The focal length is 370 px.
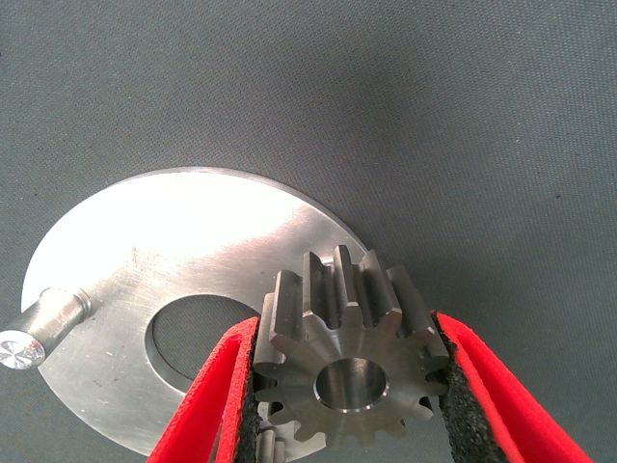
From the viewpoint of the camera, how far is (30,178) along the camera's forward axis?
0.389ft

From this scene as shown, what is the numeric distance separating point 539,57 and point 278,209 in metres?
0.088

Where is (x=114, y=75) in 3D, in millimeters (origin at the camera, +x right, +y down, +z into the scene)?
(-57, -47, 107)

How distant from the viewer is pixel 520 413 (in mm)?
64

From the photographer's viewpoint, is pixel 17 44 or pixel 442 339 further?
pixel 17 44

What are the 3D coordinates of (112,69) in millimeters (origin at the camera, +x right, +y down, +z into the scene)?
(-58, -49, 106)

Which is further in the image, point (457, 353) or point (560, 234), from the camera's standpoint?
point (560, 234)

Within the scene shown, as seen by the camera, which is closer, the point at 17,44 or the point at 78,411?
the point at 17,44

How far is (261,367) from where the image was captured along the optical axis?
0.076m

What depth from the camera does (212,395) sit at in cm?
7.2

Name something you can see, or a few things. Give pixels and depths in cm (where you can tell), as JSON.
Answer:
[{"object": "disc", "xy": [174, 242], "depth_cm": 12.1}, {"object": "planetary gear", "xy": [346, 365]}]

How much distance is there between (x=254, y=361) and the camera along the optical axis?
7.7 centimetres

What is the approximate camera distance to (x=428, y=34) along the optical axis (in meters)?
0.103

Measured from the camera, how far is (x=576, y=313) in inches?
5.54

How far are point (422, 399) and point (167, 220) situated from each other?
8.9 centimetres

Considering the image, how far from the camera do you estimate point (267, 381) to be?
8.0cm

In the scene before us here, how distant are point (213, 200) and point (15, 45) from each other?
69mm

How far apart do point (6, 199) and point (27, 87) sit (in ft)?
0.125
